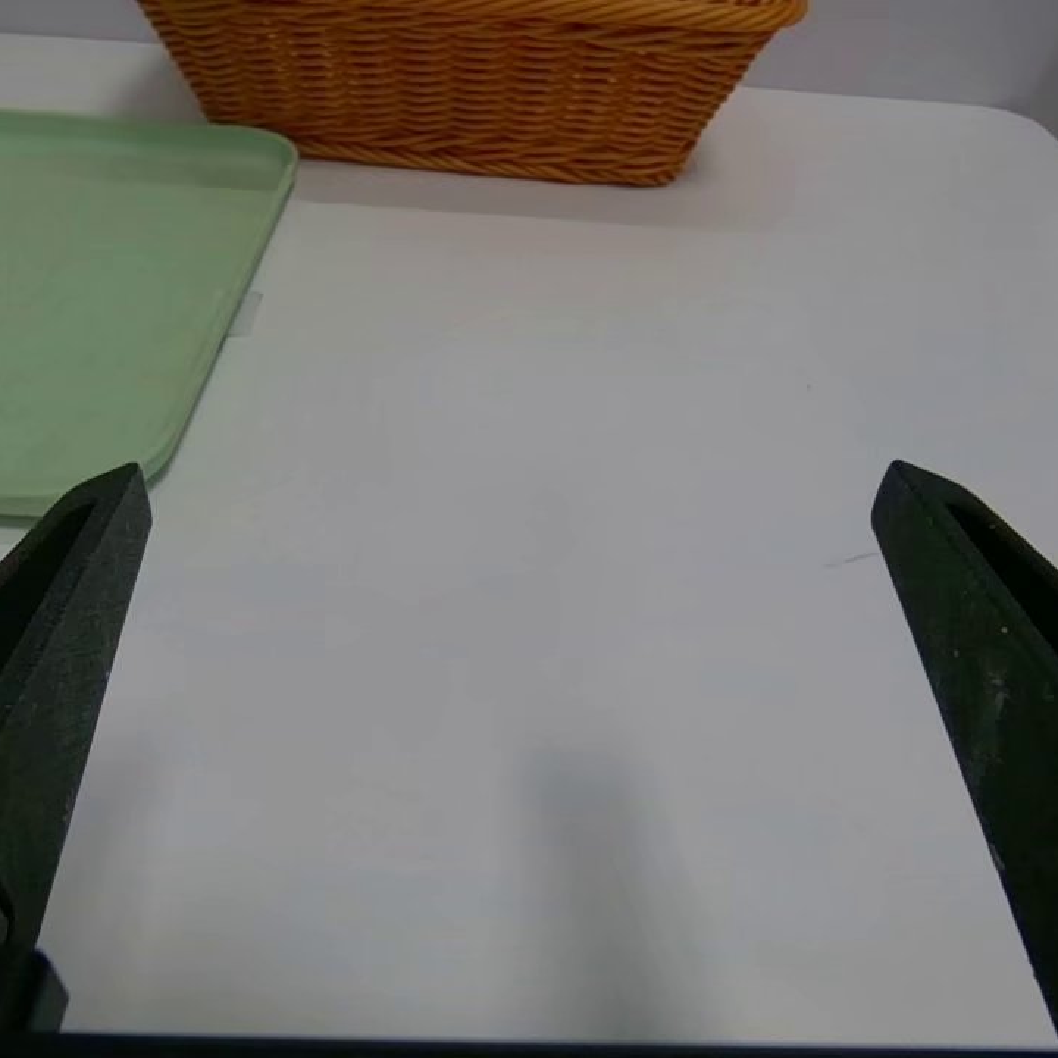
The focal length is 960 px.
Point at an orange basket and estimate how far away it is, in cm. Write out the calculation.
Pixel: (553, 90)
Endpoints: (194, 92), (729, 92)
Apparent span = 729 - 194 = 535 px
Physical span ≈ 23.7 cm
Distance from the camera = focal length × physical span / apparent span = 960 × 23.7 / 535 = 42.5 cm
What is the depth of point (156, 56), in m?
0.56
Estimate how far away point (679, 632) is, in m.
0.25
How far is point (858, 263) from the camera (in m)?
0.40
